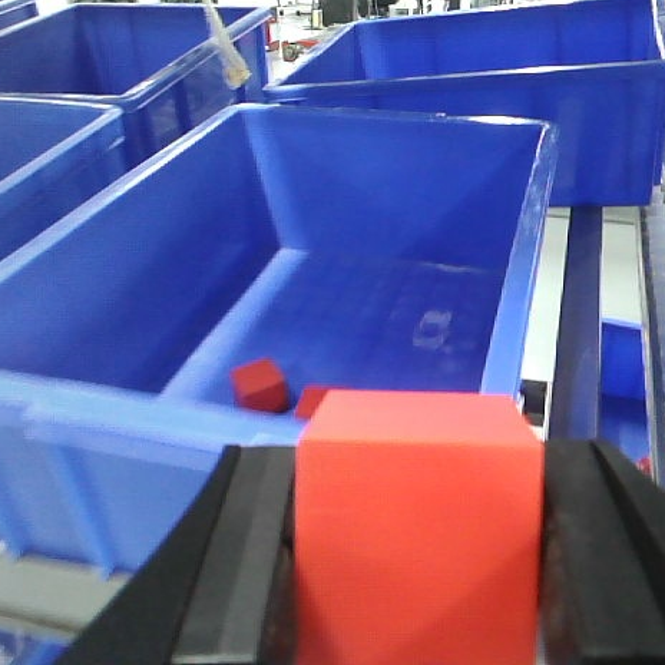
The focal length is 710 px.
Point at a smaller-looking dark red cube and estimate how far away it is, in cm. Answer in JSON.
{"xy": [261, 389], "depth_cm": 57.4}
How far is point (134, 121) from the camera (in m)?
0.764
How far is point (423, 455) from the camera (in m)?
0.090
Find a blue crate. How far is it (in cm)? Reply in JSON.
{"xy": [144, 59], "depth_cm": 115.1}
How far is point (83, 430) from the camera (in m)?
0.348
